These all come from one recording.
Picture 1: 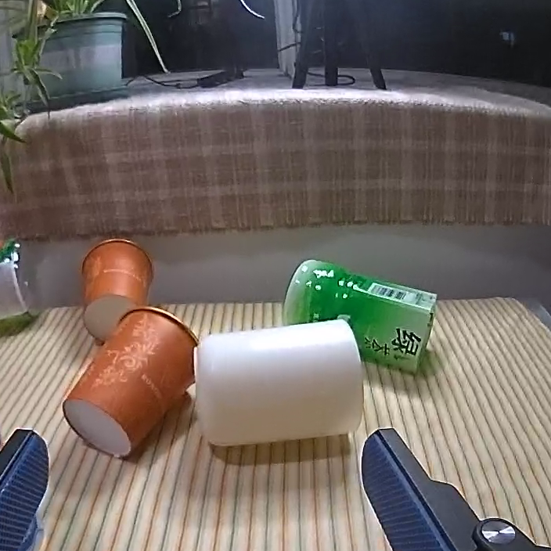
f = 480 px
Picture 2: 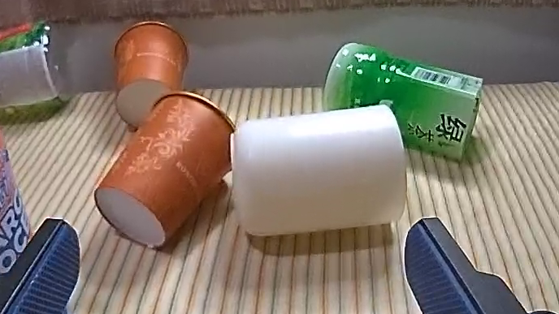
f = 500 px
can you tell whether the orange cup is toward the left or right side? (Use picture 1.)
left
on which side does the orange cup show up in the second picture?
left
